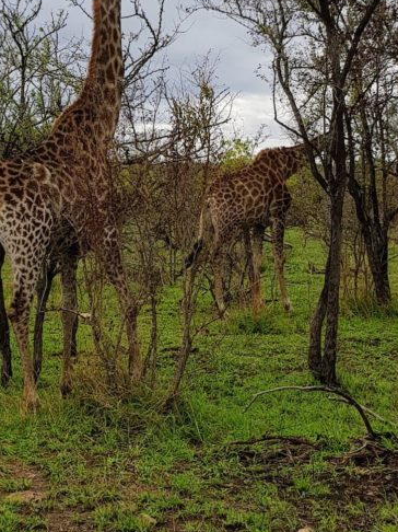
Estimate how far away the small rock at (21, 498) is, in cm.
621.9
